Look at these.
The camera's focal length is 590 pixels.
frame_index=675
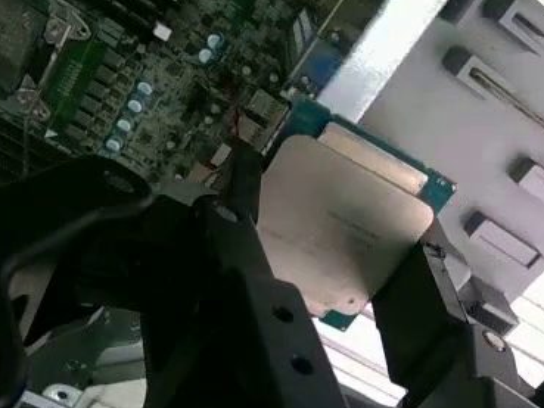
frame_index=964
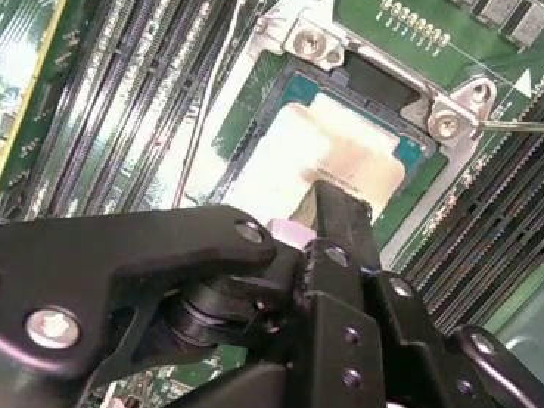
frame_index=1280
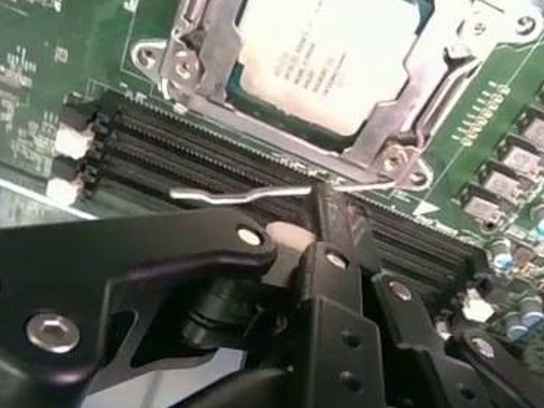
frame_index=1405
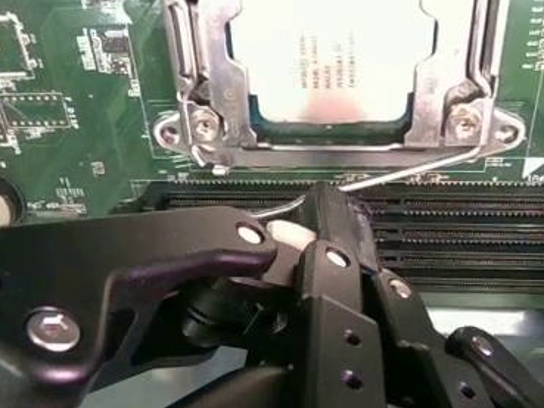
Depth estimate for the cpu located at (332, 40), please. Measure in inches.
5.8 in
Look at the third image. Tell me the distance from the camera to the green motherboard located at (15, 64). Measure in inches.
7.6 in
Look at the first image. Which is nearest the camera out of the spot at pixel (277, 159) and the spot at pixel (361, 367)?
the spot at pixel (277, 159)
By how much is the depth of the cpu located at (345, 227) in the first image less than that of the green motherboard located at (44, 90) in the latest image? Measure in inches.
1.2 in
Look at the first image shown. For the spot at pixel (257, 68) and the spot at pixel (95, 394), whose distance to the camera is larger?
the spot at pixel (257, 68)
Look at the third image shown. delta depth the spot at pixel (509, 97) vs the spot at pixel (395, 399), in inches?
3.1 in
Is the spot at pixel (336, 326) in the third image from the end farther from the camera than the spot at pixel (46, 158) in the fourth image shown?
no
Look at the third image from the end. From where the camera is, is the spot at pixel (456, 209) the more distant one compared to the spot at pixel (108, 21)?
yes
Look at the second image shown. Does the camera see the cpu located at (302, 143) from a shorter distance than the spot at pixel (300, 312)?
no
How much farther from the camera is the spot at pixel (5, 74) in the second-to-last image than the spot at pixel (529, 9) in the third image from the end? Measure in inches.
1.5 in
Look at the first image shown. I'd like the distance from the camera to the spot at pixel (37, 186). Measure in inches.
3.7 in
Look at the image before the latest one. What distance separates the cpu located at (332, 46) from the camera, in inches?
6.6 in
